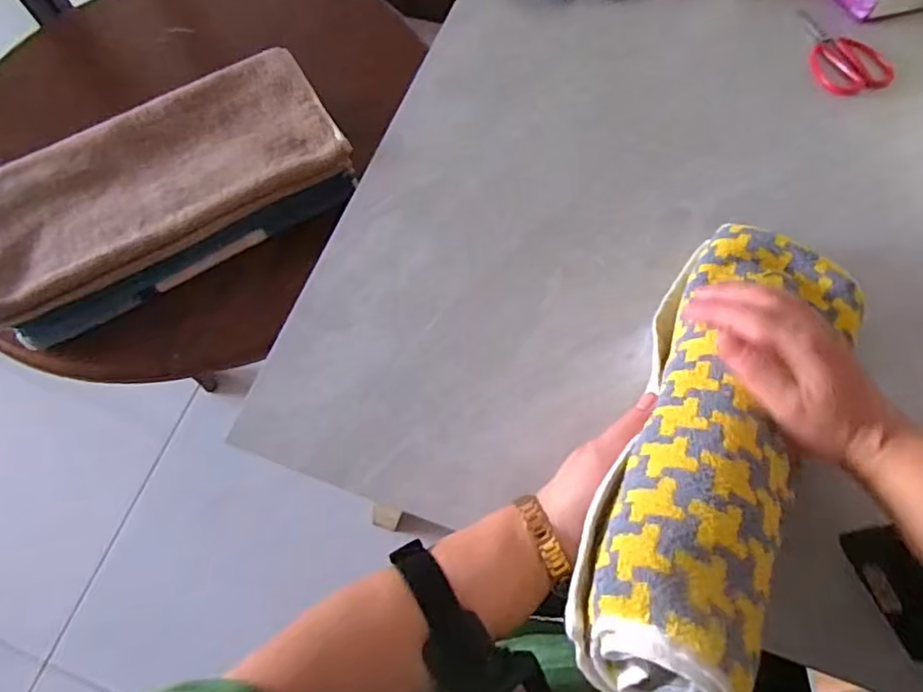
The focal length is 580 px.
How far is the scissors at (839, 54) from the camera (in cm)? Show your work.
Opposite edges: (799, 18), (894, 69)
Actual size parallel to the image plane ≈ 10.8 cm
Size in pixels = √((894 − 799)² + (69 − 18)²) = 108 px
Depth = focal length × actual size / size in pixels = 580 × 10.8 / 108 = 58.0 cm
